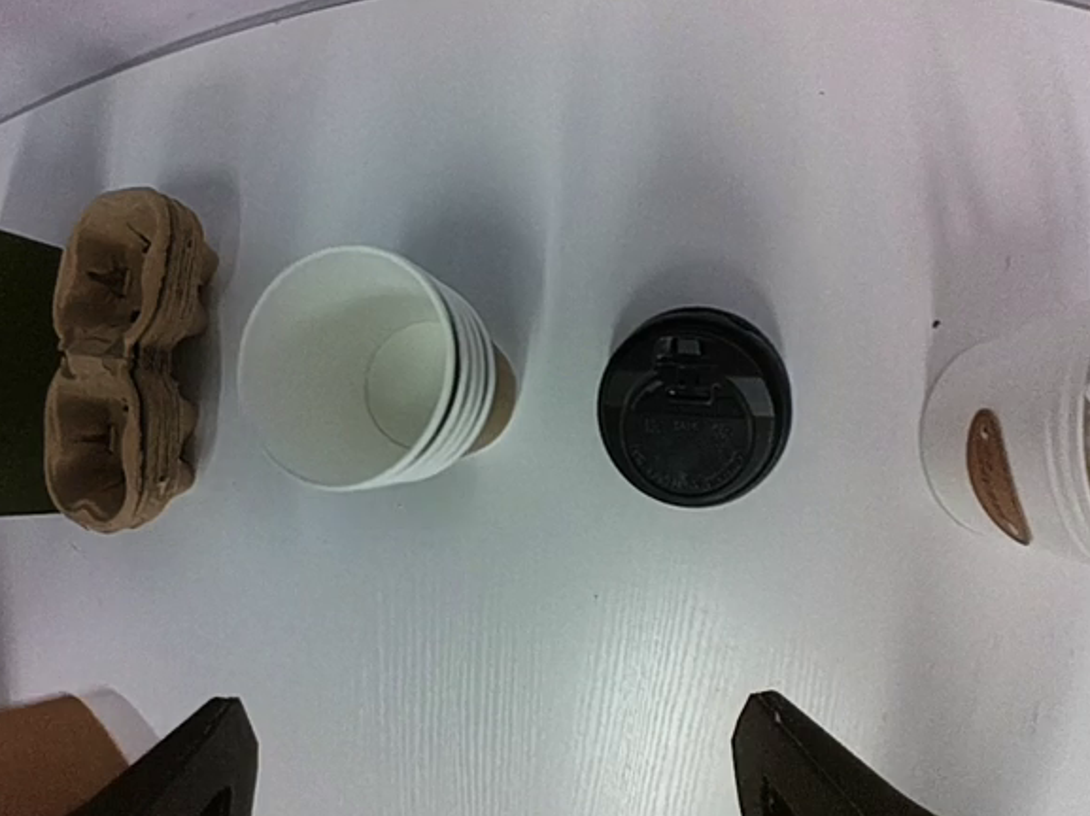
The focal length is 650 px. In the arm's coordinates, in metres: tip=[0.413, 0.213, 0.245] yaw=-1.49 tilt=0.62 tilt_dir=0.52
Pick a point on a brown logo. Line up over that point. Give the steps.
Brown logo: pixel (988, 463)
Spot straight below the gripper: (631, 549)
Gap right in the picture ≈ 0.157 m
Gap up in the picture ≈ 0.038 m
Picture right, in the arm's axes = (cos(yaw), sin(yaw)) = (cos(-1.49), sin(-1.49)) = (0.081, -0.997)
Picture up, in the arm's axes = (-sin(yaw), cos(yaw)) = (0.997, 0.081)
Move = gap right × picture right + gap up × picture up = 0.157 × (0.081, -0.997) + 0.038 × (0.997, 0.081) = (0.051, -0.153) m
New position = tip + move = (0.413, 0.213) + (0.051, -0.153) = (0.464, 0.060) m
Distance to move = √(0.051² + (-0.153)²) = 0.161 m
Lined up before the move (within 0.02 m)? 0.161 ≥ 0.02, so no
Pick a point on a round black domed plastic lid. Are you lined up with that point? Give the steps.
Round black domed plastic lid: pixel (694, 407)
Spot straight below the gripper: (631, 549)
Gap right in the picture ≈ 0.034 m
Gap up in the picture ≈ 0.070 m
Picture right, in the arm's axes = (cos(yaw), sin(yaw)) = (cos(-1.49), sin(-1.49)) = (0.081, -0.997)
Picture up, in the arm's axes = (-sin(yaw), cos(yaw)) = (0.997, 0.081)
Move = gap right × picture right + gap up × picture up = 0.034 × (0.081, -0.997) + 0.070 × (0.997, 0.081) = (0.073, -0.028) m
New position = tip + move = (0.413, 0.213) + (0.073, -0.028) = (0.486, 0.185) m
Distance to move = √(0.073² + (-0.028)²) = 0.078 m
Lined up (within 0.02 m)? 0.078 ≥ 0.02, so no
